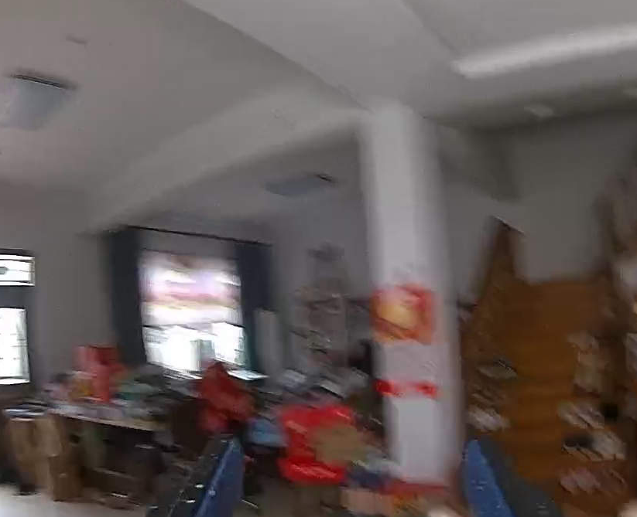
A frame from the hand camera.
Input: What is the distance between the camera and the spot at (66, 28)? In feet, please. Digits only.
Output: 8.0
Input: Which has more distance from the camera: the spot at (364, 253) or the spot at (599, 11)?
Output: spot at (364, 253)
Input: What's the depth of the spot at (37, 469) in this frame? In feet, please. Digits only.
Output: 11.7
